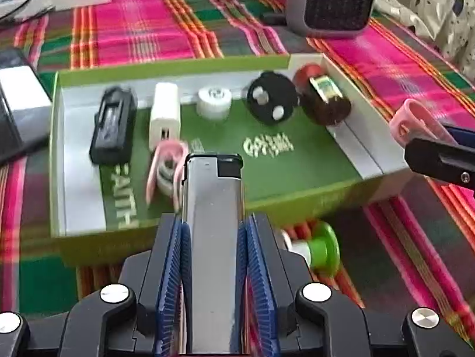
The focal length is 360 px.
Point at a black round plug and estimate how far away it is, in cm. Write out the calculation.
Location: (273, 96)
Edges: (253, 115), (291, 81)
Span in the image = sqrt((291 - 253)**2 + (115 - 81)**2) = 51 px
Real span ~ 4.2 cm
Distance = focal length * real span / span in the image = 360 * 4.2 / 51 = 29.6 cm
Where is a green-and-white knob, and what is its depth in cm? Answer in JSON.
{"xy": [320, 248], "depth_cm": 18.6}
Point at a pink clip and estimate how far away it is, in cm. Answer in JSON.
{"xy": [165, 172], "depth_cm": 22.4}
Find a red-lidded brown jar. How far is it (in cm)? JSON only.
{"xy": [323, 93], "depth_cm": 28.8}
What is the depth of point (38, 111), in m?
0.278
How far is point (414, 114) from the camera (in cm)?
17.5
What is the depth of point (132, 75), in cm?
27.9
